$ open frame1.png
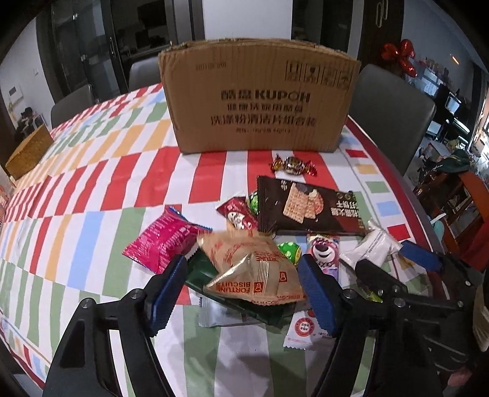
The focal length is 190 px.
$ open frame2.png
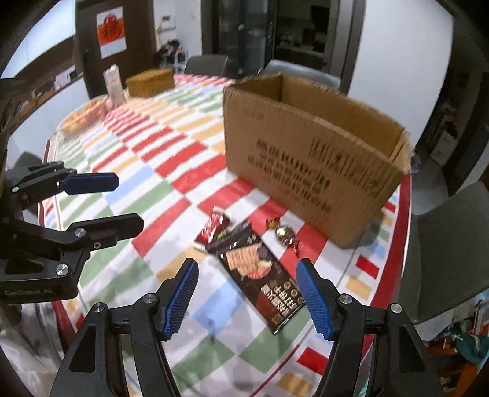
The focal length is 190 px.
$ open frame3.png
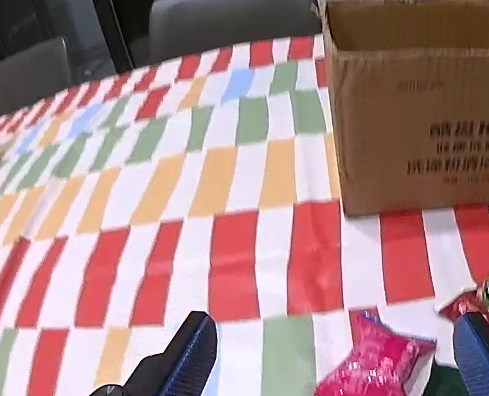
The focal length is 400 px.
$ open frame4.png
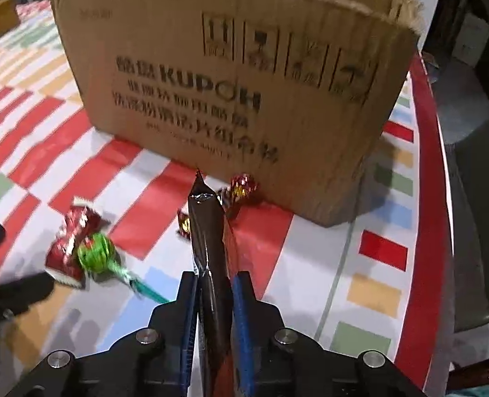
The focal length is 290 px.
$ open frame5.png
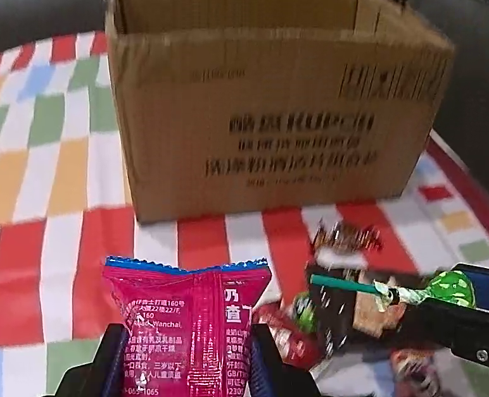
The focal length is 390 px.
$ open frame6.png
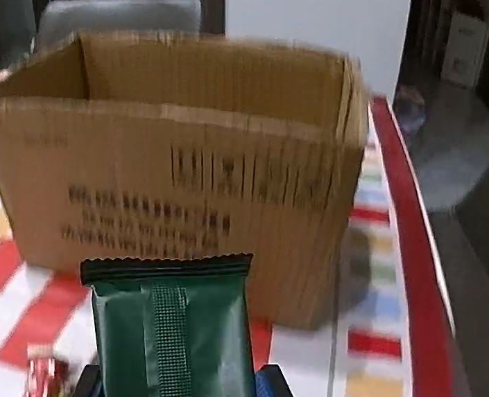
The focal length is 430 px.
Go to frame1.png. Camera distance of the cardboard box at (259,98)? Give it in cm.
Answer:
18.7 cm
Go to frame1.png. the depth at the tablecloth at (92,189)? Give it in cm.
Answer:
22.9 cm
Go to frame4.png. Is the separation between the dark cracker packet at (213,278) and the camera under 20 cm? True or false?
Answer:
True
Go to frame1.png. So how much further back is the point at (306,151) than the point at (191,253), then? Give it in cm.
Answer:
9.4 cm
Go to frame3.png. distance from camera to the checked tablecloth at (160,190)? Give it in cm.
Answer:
42.9 cm
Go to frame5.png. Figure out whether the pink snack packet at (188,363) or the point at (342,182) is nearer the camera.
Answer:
The pink snack packet at (188,363)
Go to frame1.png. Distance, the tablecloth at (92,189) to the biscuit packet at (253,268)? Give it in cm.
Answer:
28.6 cm
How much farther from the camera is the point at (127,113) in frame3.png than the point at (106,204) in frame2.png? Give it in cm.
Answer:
32.8 cm
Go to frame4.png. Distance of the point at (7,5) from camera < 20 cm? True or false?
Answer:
False
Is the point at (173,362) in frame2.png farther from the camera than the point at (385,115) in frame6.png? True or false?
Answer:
False
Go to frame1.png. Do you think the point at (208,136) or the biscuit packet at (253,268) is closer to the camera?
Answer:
The biscuit packet at (253,268)
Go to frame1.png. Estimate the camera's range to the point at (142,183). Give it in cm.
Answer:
22.9 cm
